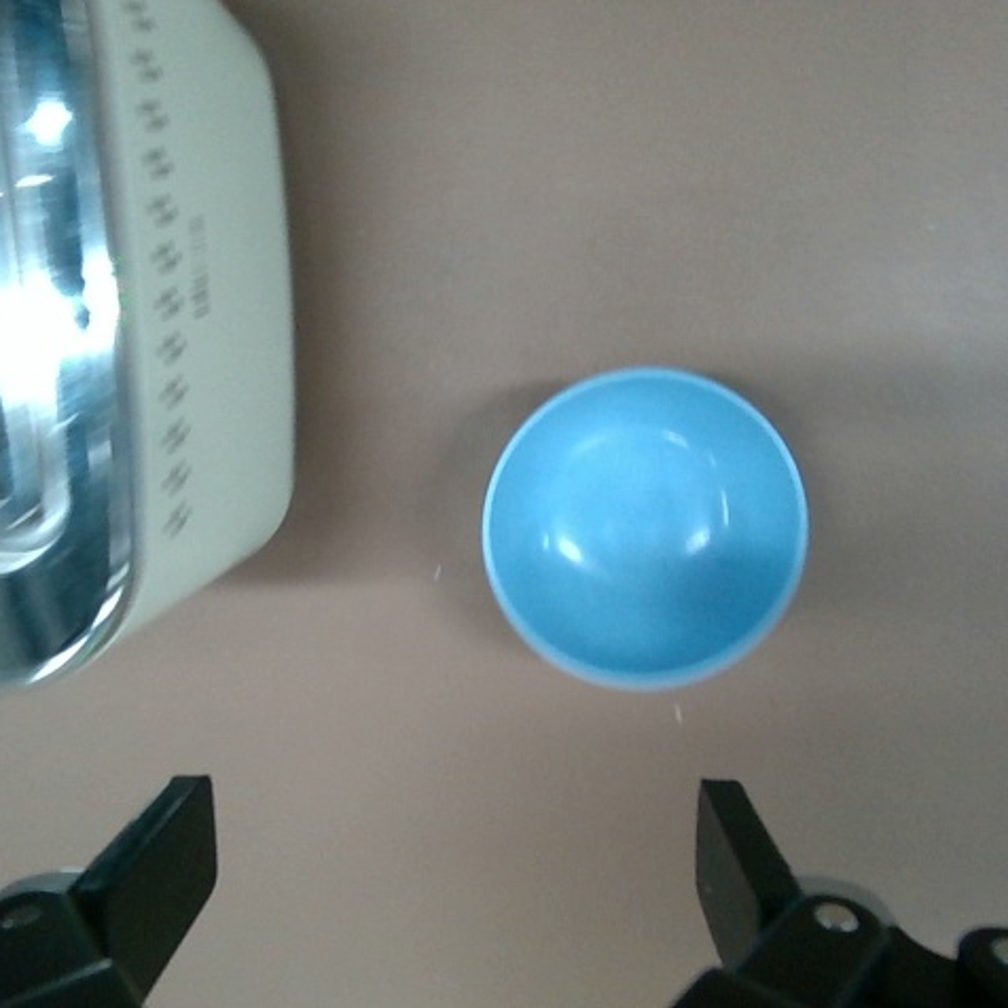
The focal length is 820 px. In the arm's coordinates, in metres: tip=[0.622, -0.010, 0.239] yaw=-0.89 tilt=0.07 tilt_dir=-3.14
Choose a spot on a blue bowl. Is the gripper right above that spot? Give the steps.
Blue bowl: at (642, 524)
Spot straight below the gripper: (501, 603)
Offset right in the image ≈ 0.062 m
Offset up in the image ≈ 0.028 m
Image right, in the arm's axes = (cos(yaw), sin(yaw)) = (cos(-0.89), sin(-0.89)) = (0.629, -0.777)
Image up, in the arm's axes = (-sin(yaw), cos(yaw)) = (0.777, 0.629)
Move = offset right × image right + offset up × image up = 0.062 × (0.629, -0.777) + 0.028 × (0.777, 0.629) = (0.061, -0.031) m
Goal = tip + move = (0.622, -0.010) + (0.061, -0.031) = (0.683, -0.041) m
Distance to move = √(0.061² + (-0.031)²) = 0.068 m
Lined up (within 0.02 m)? 0.068 ≥ 0.02, so no
